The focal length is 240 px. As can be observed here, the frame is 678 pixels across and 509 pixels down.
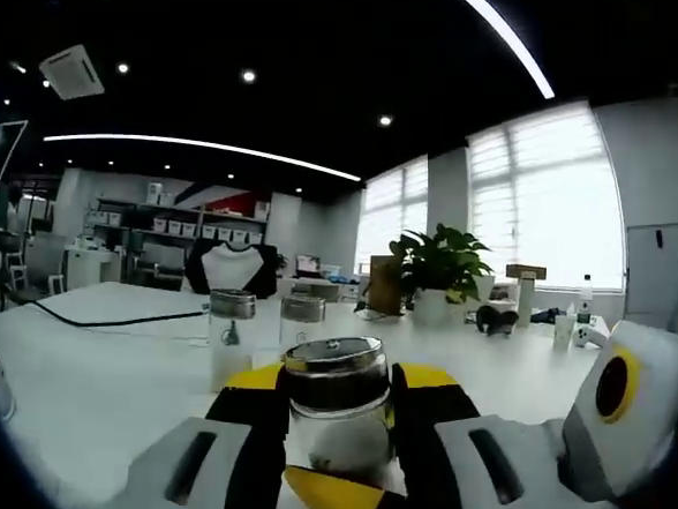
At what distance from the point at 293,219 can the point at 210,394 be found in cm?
522.8

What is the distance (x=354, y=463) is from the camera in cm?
7.8

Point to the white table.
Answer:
[92,388]

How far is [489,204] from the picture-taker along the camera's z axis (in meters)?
2.17

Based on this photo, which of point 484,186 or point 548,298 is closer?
point 548,298

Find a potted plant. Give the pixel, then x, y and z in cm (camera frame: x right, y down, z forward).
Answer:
(439, 267), at (34.8, 4.3, 78.7)

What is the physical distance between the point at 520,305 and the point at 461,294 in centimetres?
28.8

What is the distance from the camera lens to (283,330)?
0.27m

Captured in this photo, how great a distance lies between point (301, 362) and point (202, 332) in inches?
17.59

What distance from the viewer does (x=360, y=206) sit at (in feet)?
14.82

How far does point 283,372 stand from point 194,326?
1.583 ft

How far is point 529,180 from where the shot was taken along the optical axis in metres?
1.73

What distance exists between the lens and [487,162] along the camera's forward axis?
219.2 cm

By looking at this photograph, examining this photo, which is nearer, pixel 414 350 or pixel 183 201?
pixel 414 350

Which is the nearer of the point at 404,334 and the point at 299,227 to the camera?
the point at 404,334

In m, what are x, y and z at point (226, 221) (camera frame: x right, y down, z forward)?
(-2.356, -0.705, 4.671)

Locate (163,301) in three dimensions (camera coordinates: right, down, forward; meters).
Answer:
(-0.559, 0.147, 0.611)

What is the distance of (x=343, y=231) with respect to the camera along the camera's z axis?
4.97 metres

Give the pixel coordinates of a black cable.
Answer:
(104,323)

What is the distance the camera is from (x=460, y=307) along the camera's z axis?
733 millimetres

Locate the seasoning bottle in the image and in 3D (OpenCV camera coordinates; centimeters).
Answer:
[336,428], at (-0.1, 7.0, 8.0)
